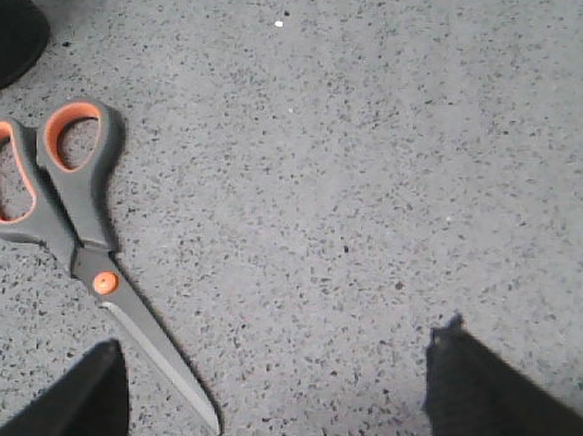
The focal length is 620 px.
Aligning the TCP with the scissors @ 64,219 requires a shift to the left.
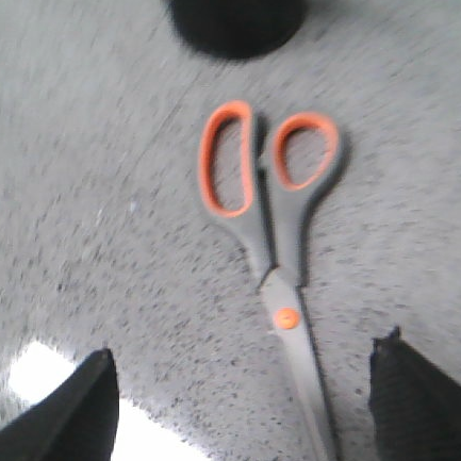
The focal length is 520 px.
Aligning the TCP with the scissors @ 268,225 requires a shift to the right.
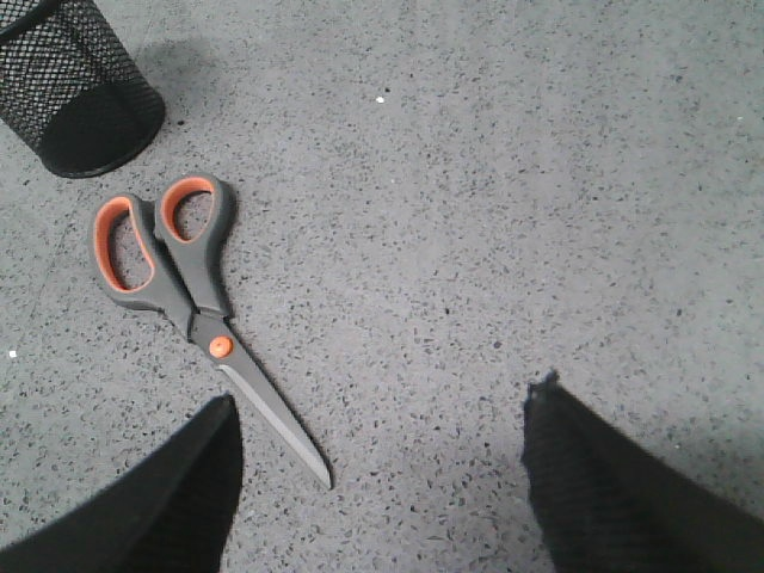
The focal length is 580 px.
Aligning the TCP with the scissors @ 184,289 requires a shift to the left.
